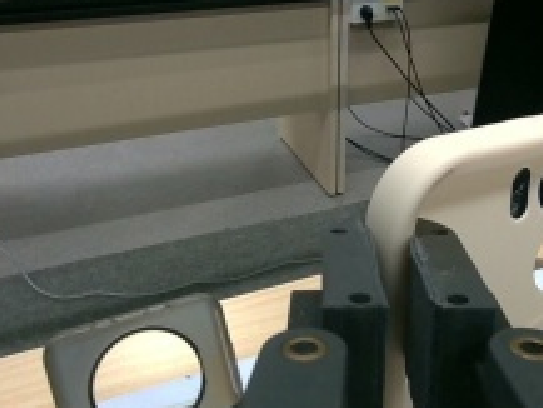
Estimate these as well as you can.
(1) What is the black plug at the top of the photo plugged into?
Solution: A white power outlet
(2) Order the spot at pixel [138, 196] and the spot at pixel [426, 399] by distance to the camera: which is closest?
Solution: The spot at pixel [426, 399].
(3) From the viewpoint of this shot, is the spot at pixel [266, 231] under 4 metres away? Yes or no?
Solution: Yes.
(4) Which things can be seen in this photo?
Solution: There are black gripper fingers, a cream case-like item, a grey item with a round hole, a wooden surface, cables, a power outlet and a desk panel on a carpeted floor.
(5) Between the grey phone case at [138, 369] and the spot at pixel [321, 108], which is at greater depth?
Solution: The spot at pixel [321, 108].
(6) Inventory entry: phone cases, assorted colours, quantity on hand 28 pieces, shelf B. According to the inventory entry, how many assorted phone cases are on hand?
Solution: There are 28 pieces on hand.
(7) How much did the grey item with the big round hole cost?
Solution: Can't tell from the photo
